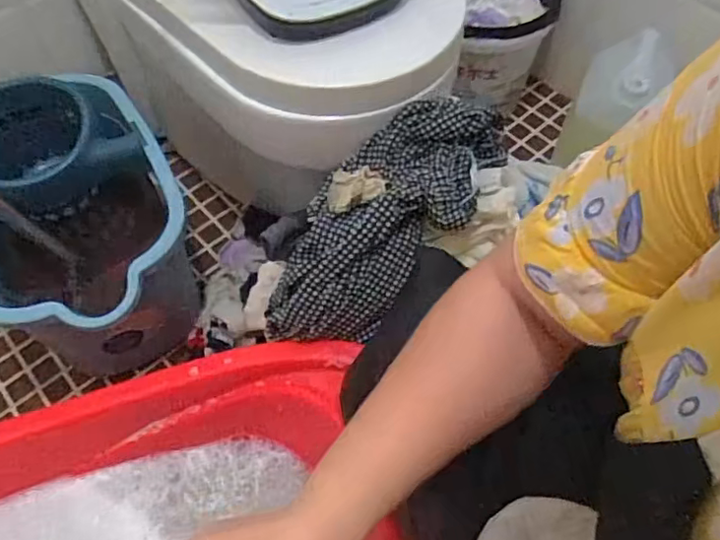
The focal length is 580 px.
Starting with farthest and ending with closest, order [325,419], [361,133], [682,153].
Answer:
[361,133], [325,419], [682,153]

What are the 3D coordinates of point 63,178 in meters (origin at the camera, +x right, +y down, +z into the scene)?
(-0.387, -0.119, 0.759)

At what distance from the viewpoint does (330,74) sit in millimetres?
643

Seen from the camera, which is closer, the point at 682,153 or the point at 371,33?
the point at 682,153

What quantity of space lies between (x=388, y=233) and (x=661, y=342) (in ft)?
1.184

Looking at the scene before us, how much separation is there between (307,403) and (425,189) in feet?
0.903

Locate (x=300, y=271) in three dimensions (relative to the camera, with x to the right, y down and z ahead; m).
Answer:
(-0.068, 0.002, 0.663)

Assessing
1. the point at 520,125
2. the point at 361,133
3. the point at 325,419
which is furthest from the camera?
the point at 520,125

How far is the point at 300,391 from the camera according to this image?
2.201ft

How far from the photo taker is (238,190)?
1099 millimetres

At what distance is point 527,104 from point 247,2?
0.720 metres

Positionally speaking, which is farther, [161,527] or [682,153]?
[161,527]

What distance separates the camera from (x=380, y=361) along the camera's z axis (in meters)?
0.664

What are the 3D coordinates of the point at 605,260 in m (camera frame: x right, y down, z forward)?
(0.132, -0.005, 0.314)

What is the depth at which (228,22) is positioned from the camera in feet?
2.284

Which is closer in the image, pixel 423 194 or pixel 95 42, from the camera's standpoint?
pixel 423 194

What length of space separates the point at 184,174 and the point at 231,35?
0.505 meters

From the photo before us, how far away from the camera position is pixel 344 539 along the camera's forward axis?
0.353 m

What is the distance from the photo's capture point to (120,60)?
1.082 metres

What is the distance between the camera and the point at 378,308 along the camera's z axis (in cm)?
66.7

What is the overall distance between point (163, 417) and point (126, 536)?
142mm

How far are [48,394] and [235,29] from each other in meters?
0.625

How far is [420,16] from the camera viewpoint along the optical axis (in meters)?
0.680
